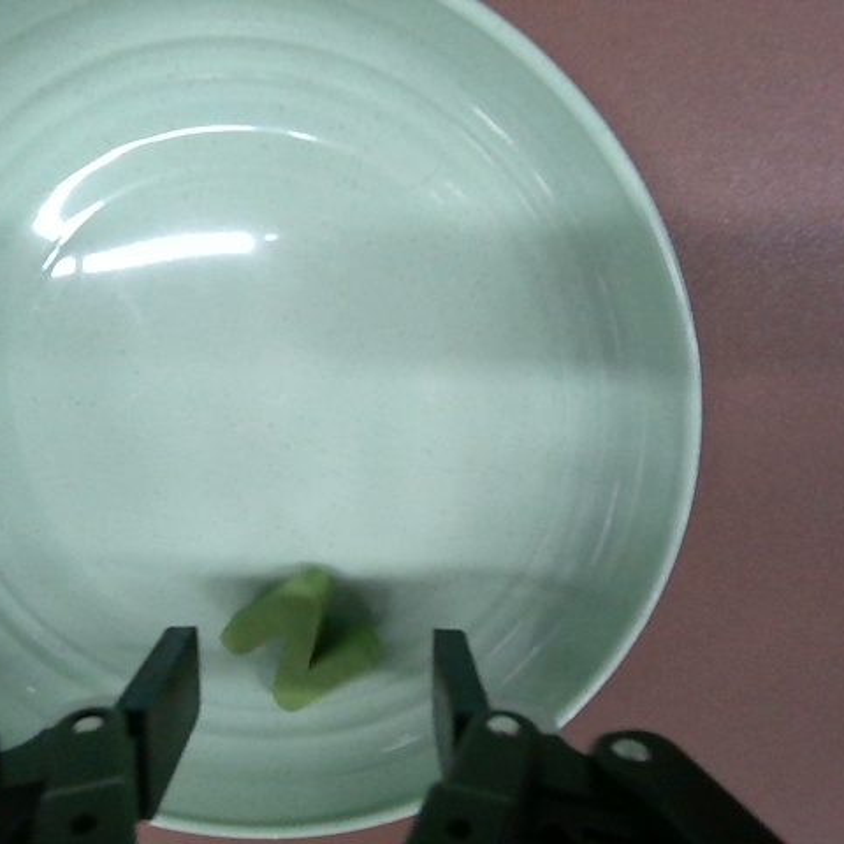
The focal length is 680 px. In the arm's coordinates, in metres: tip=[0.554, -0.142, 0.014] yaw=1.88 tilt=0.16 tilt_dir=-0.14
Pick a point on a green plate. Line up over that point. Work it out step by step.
Green plate: pixel (229, 352)
Going straight down, the gripper lands at: (317, 665)
Error right in the picture ≈ -0.019 m
Error up in the picture ≈ 0.079 m
Picture right, in the arm's axes = (cos(yaw), sin(yaw)) = (cos(1.88), sin(1.88)) = (-0.304, 0.953)
Picture up, in the arm's axes = (-sin(yaw), cos(yaw)) = (-0.953, -0.304)
Move = error right · picture right + error up · picture up = -0.019 · (-0.304, 0.953) + 0.079 · (-0.953, -0.304) = (-0.070, -0.042) m
New position = tip + move = (0.554, -0.142) + (-0.070, -0.042) = (0.484, -0.184) m
Length of the move = √((-0.070)² + (-0.042)²) = 0.082 m
Lined up already (within 0.02 m)? 0.082 ≥ 0.02, so no
